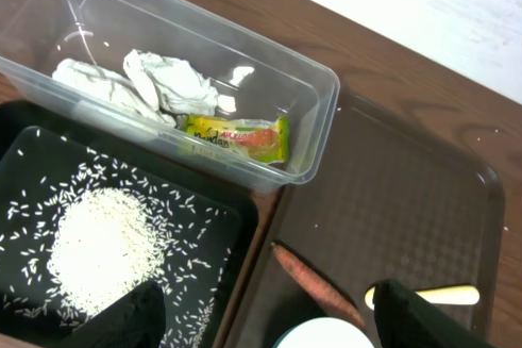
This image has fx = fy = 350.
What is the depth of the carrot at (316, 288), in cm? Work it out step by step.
True span ≈ 12.8 cm
Opposite edges: (273, 249), (362, 329)
Span in pixels = √((362 - 273)² + (329 - 249)²) = 120 px
Distance from the camera = focal length · true span / span in pixels = 350 · 12.8 / 120 = 37.3 cm
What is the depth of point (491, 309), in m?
0.436
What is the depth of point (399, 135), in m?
0.484
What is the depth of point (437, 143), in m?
0.489
